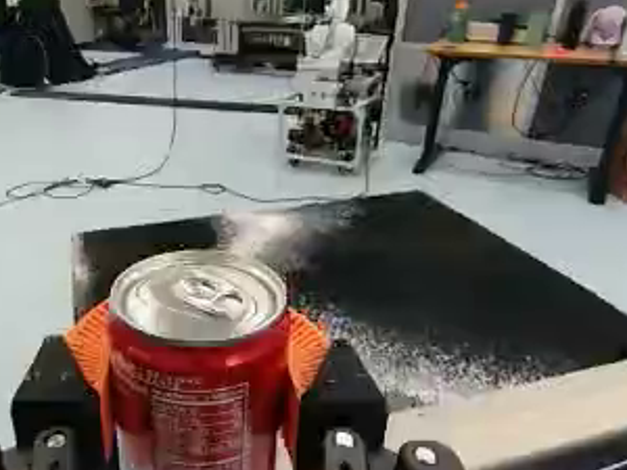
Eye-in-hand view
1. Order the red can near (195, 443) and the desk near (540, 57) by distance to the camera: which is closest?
Closer: the red can
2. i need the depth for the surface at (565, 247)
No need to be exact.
The camera is 252 cm from the surface at (565, 247).
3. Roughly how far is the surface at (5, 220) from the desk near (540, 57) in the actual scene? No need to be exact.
Estimated: 285 cm.
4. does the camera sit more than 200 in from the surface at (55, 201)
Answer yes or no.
no
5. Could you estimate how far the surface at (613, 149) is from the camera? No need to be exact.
I'd estimate 313 cm.
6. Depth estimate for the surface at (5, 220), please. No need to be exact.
Estimated at 218 cm.
